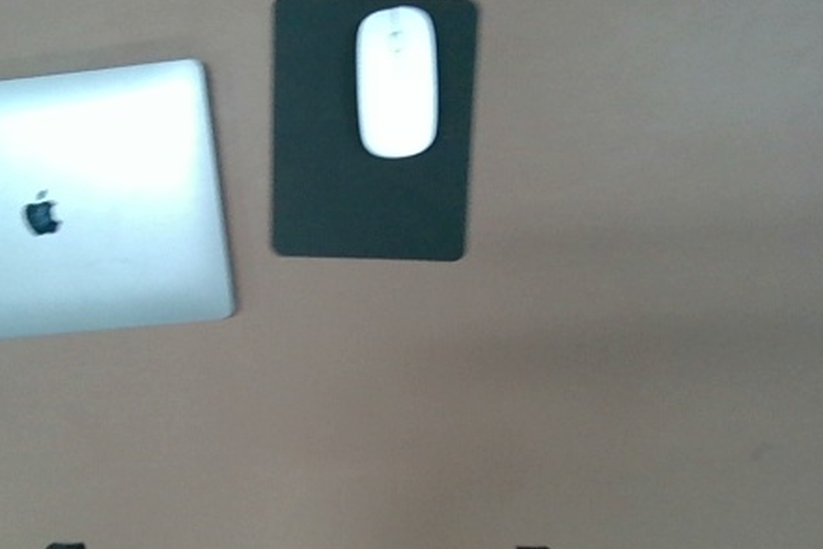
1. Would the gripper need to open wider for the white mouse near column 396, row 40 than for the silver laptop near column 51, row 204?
no
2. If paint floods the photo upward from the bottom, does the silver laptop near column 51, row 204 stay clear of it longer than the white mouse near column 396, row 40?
no
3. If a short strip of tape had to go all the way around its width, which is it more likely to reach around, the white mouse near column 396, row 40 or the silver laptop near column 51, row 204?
the white mouse
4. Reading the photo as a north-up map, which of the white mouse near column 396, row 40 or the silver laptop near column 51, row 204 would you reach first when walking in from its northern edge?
the white mouse
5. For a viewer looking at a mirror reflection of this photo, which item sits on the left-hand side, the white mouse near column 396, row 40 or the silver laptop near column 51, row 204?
the white mouse
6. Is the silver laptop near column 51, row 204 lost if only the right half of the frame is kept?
yes
